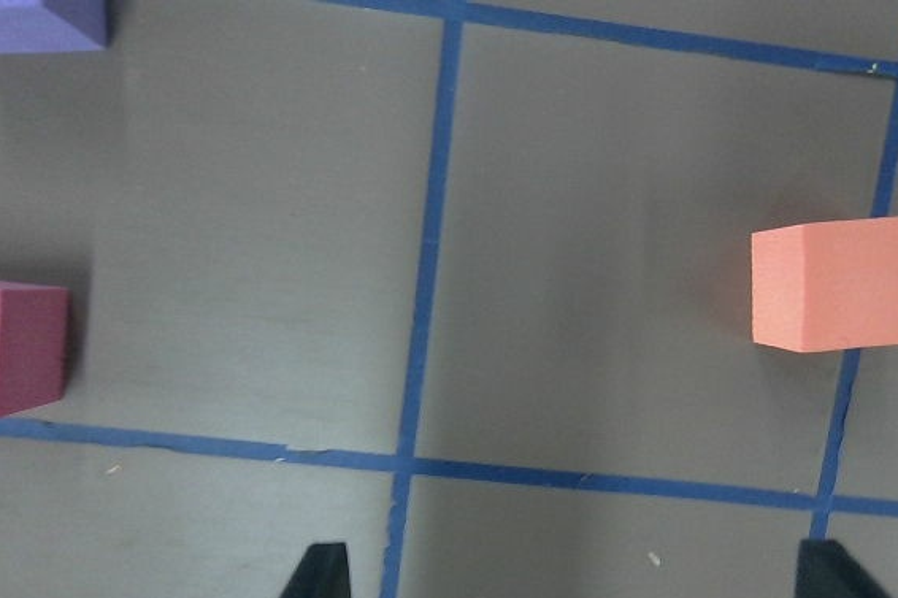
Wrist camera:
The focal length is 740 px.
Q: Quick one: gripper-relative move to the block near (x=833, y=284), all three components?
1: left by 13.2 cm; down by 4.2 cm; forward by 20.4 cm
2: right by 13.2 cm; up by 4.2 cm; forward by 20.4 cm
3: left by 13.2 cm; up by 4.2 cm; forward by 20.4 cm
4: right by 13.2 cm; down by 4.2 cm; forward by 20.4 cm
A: 2
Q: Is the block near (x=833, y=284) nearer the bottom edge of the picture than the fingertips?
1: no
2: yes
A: 1
